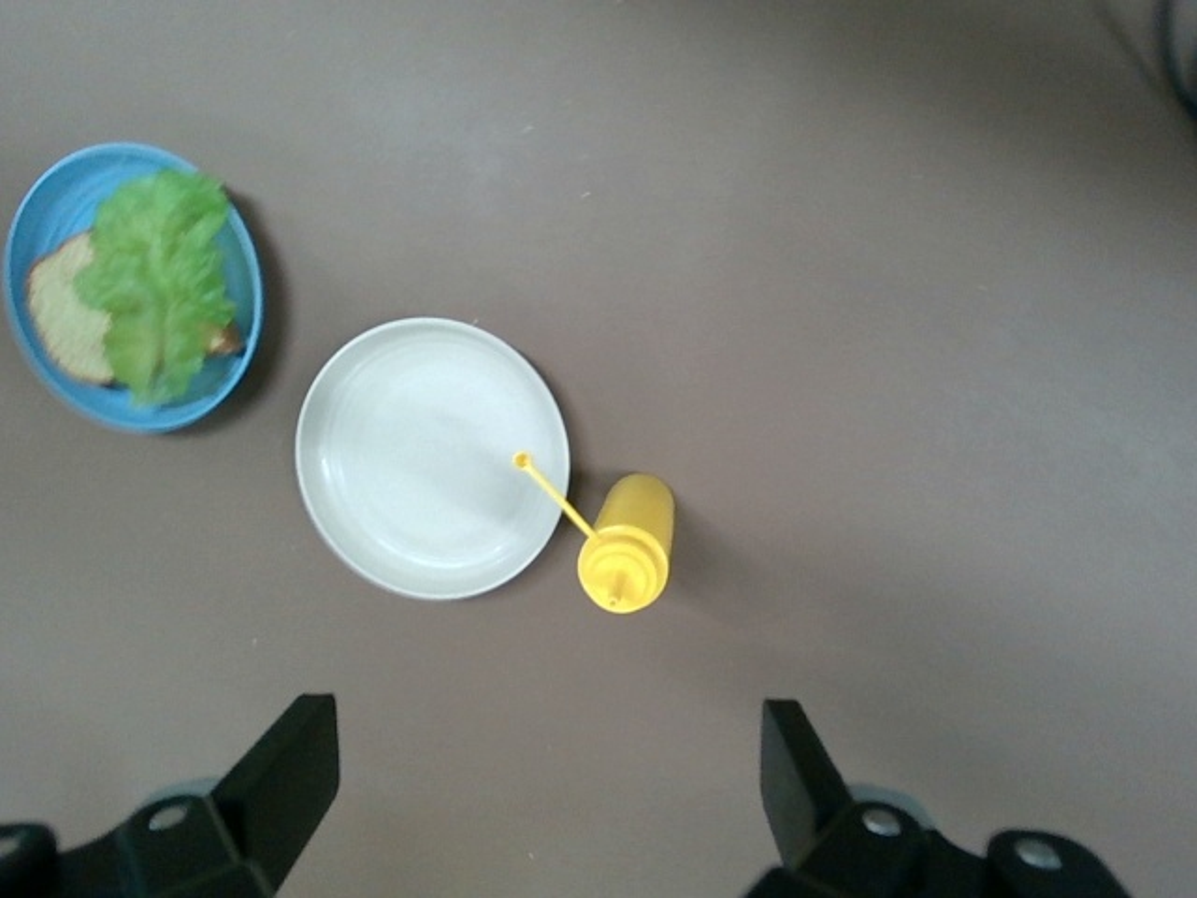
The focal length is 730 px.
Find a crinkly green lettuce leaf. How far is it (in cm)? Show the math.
Position in the image: (156, 275)
Endpoints: (149, 177), (158, 401)
Size in pixels = √((158 − 149)² + (401 − 177)²) = 224 px
Actual size ≈ 15.4 cm
Depth = focal length × actual size ÷ size in pixels = 730 × 15.4 ÷ 224 = 50.2 cm
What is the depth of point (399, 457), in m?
0.527
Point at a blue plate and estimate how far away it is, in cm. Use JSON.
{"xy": [60, 204], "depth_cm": 52.0}
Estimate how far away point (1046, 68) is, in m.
0.438
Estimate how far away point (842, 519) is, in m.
0.497
